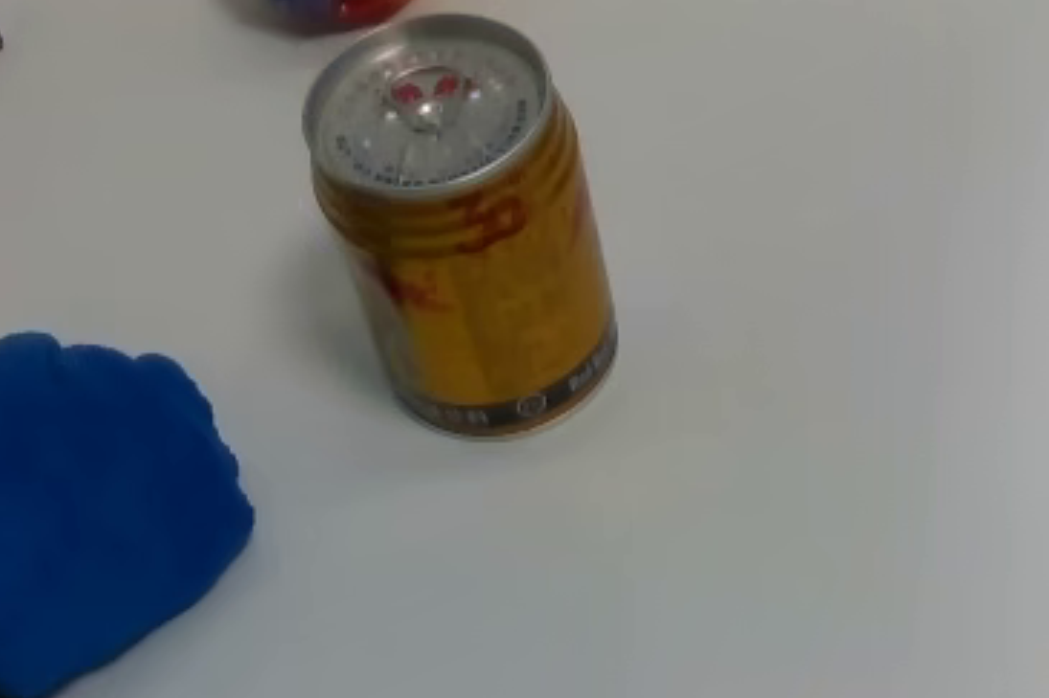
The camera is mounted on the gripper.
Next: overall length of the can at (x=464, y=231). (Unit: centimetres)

10.9

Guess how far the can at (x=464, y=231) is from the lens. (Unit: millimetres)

408

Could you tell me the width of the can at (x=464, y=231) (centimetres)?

6.0

